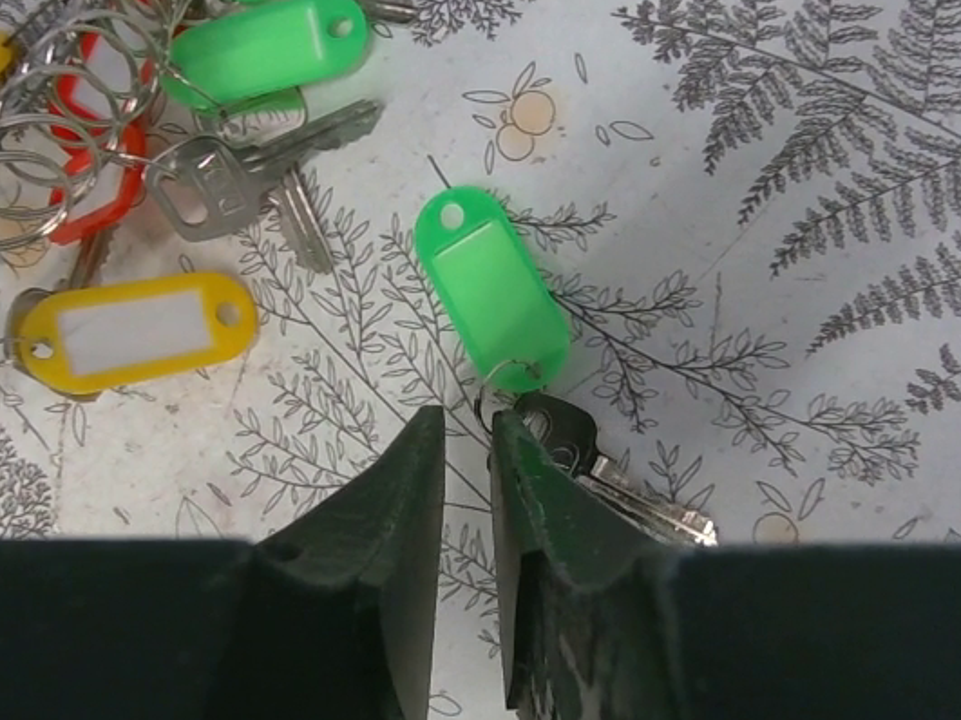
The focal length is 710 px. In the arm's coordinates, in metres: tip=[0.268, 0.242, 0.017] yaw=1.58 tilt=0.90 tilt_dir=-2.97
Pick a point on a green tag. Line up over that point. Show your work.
Green tag: at (301, 40)
Spot straight below the gripper: (477, 421)
Error right in the picture ≈ -0.038 m
Error up in the picture ≈ 0.086 m
Picture right, in the arm's axes = (cos(yaw), sin(yaw)) = (cos(1.58), sin(1.58)) = (-0.009, 1.000)
Picture up, in the arm's axes = (-sin(yaw), cos(yaw)) = (-1.000, -0.009)
Move = error right × picture right + error up × picture up = -0.038 × (-0.009, 1.000) + 0.086 × (-1.000, -0.009) = (-0.086, -0.039) m
New position = tip + move = (0.268, 0.242) + (-0.086, -0.039) = (0.182, 0.203) m
Distance to move = √((-0.086)² + (-0.039)²) = 0.094 m
Already lined up (within 0.02 m)? 0.094 ≥ 0.02, so no
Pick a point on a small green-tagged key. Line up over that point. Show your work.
Small green-tagged key: at (502, 308)
Spot straight below the gripper: (477, 421)
Error right in the picture ≈ 0.007 m
Error up in the picture ≈ 0.025 m
Picture right, in the arm's axes = (cos(yaw), sin(yaw)) = (cos(1.58), sin(1.58)) = (-0.009, 1.000)
Picture up, in the arm's axes = (-sin(yaw), cos(yaw)) = (-1.000, -0.009)
Move = error right × picture right + error up × picture up = 0.007 × (-0.009, 1.000) + 0.025 × (-1.000, -0.009) = (-0.025, 0.007) m
New position = tip + move = (0.268, 0.242) + (-0.025, 0.007) = (0.243, 0.249) m
Distance to move = √((-0.025)² + 0.007²) = 0.026 m
Already lined up (within 0.02 m)? 0.026 ≥ 0.02, so no
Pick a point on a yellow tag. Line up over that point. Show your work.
Yellow tag: at (87, 341)
Spot straight below the gripper: (477, 421)
Error right in the picture ≈ -0.076 m
Error up in the picture ≈ 0.018 m
Picture right, in the arm's axes = (cos(yaw), sin(yaw)) = (cos(1.58), sin(1.58)) = (-0.009, 1.000)
Picture up, in the arm's axes = (-sin(yaw), cos(yaw)) = (-1.000, -0.009)
Move = error right × picture right + error up × picture up = -0.076 × (-0.009, 1.000) + 0.018 × (-1.000, -0.009) = (-0.017, -0.076) m
New position = tip + move = (0.268, 0.242) + (-0.017, -0.076) = (0.251, 0.166) m
Distance to move = √((-0.017)² + (-0.076)²) = 0.078 m
Already lined up (within 0.02 m)? 0.078 ≥ 0.02, so no
